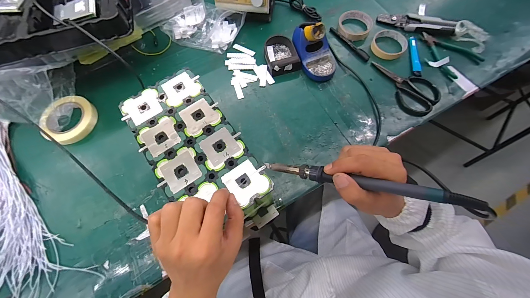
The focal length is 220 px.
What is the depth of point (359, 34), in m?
0.583
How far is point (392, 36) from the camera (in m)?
0.569
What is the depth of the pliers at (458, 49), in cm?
58.3
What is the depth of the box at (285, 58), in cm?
56.8
